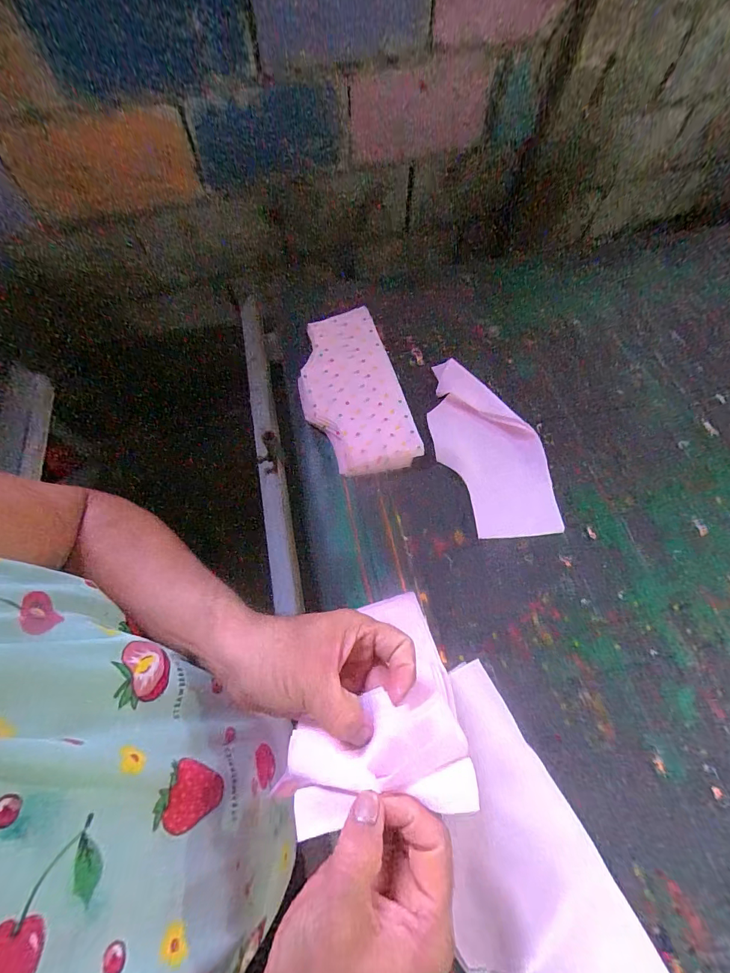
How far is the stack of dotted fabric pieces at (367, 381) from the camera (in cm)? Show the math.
Endpoints: (318, 320), (380, 473)
Actual span ≈ 25.7 cm
Span in pixels = √((380 − 318)² + (473 − 320)²) = 165 px
Focal length ≈ 390 px
Distance from the camera = focal length × actual span / span in pixels = 390 × 25.7 / 165 = 60.7 cm
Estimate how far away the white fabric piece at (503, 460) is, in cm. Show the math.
Endpoints: (444, 361), (539, 536)
Actual span ≈ 30.1 cm
Span in pixels = √((539 − 444)² + (536 − 361)²) = 199 px
Distance from the camera = focal length × actual span / span in pixels = 390 × 30.1 / 199 = 59.0 cm
